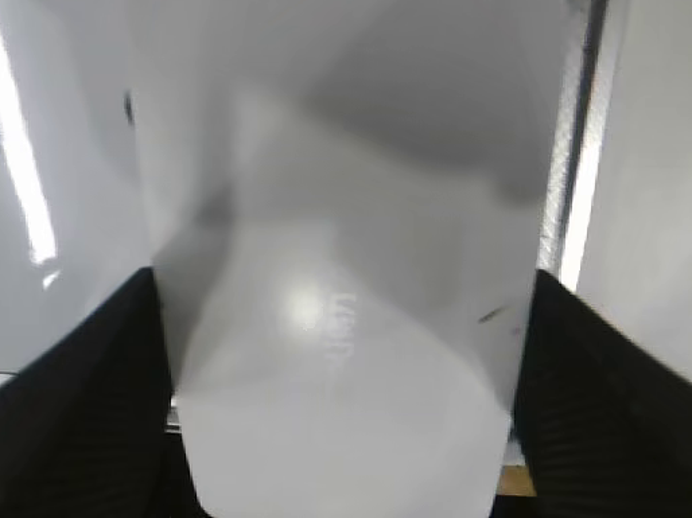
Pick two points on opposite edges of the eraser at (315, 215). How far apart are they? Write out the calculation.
True span ≈ 5.8 cm
Endpoints: (150, 215), (540, 215)
Span in pixels = 540 − 150 = 390 px
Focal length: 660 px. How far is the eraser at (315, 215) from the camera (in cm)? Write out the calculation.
Depth = focal length × true span / span in pixels = 660 × 5.8 / 390 = 9.8 cm
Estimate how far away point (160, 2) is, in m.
0.088
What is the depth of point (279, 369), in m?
0.110
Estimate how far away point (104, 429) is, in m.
0.085
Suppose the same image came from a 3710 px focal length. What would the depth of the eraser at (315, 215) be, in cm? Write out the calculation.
Depth = focal length × true span / span in pixels = 3710 × 5.8 / 390 = 55.2 cm
